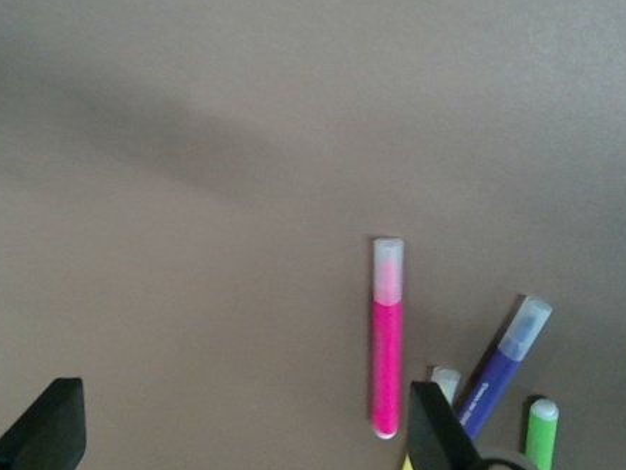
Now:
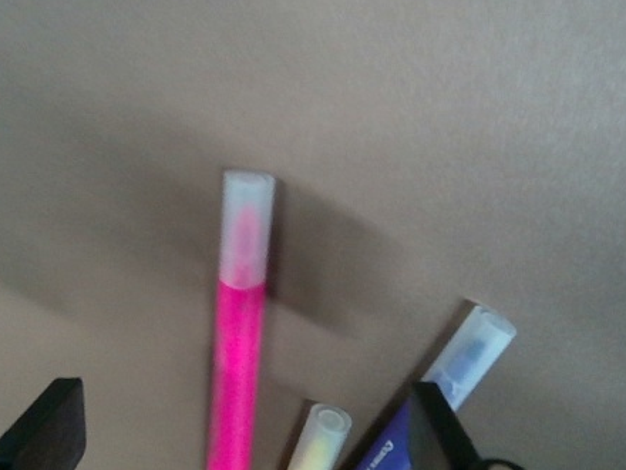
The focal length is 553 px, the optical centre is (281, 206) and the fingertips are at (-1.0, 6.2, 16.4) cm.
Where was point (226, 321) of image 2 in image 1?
[381, 323]
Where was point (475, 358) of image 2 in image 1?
[530, 327]
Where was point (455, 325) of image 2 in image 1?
[515, 309]
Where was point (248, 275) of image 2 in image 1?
[392, 297]
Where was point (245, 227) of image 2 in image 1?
[388, 271]
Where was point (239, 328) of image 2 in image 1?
[389, 327]
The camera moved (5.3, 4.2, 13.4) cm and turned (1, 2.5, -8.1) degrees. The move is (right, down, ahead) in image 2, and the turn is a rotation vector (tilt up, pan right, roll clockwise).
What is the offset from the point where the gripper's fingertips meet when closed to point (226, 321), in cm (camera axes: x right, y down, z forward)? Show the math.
In image 1: (381, 323)
Lens distortion: small
Without the rotation = (381, 323) rotated by (-1, -2.5, 8.1) degrees = (339, 344)
Parallax in x = 339 - 226 = 113 px
Pixels from centre = 339 - 281 = 58 px
Depth = (focal length * move right - pixels from centre * move ahead) / parallax = (553 * 5.3 - 58 * 13.4) / 113 = (2930.9 - 777.2) / 113 = 2153.7 / 113 = 19.1 cm
Right of the camera = (x - centre x) * depth / focal length = (226 - 281) * 19.1 / 553 = -1.9 cm
Down from the camera = (y - centre y) * depth / focal length = (321 - 206) * 19.1 / 553 = 4.0 cm
Offset = (right, down, depth) - fingertips = (-1.9, 4.0, 19.1) - (-1.0, 6.2, 16.4) = (-0.9, -2.2, 2.7) cm
If I closed now, would that point be between the fingertips? no
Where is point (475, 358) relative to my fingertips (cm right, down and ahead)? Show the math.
In image 1: (530, 327)
Lens distortion: small
Without the rotation = (530, 327) rotated by (-1, -2.5, 8.1) degrees = (483, 367)
Parallax in y = 367 - 358 = 9 px, too small to triangulate
Depth ≈ 18.4 cm
Right of the camera = (x - centre x) * depth / focal length = (475 - 281) * 18.4 / 553 = 6.5 cm
Down from the camera = (y - centre y) * depth / focal length = (358 - 206) * 18.4 / 553 = 5.1 cm
Offset = (right, down, depth) - fingertips = (6.5, 5.1, 18.4) - (-1.0, 6.2, 16.4) = (7.5, -1.1, 2.0) cm
If I closed now, would that point be between the fingertips? no
